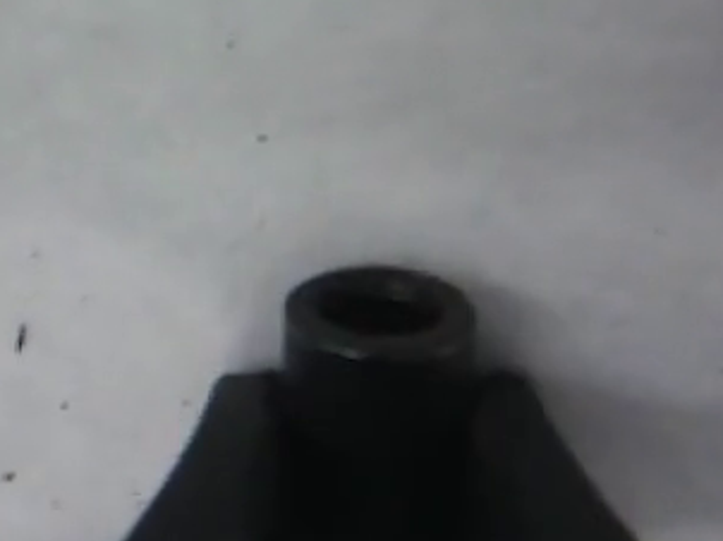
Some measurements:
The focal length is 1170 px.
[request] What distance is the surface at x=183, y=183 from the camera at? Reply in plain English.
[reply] The surface at x=183, y=183 is at a depth of 11.5 cm.
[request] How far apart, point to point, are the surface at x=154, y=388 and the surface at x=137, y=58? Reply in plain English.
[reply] Measured in 3D, the distance from the surface at x=154, y=388 to the surface at x=137, y=58 is 3.6 cm.
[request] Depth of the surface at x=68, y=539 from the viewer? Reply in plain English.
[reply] The camera depth at the surface at x=68, y=539 is 13.5 cm.
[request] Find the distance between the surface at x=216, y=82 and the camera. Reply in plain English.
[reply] The camera's distance to the surface at x=216, y=82 comes out to 11.0 cm.
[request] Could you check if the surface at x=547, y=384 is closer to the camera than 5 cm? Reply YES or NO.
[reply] NO
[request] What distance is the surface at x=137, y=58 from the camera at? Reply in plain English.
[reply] The range from the camera to the surface at x=137, y=58 is 11.0 cm.
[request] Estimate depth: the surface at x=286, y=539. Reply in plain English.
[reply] The surface at x=286, y=539 appears at a camera distance of 9.4 cm.
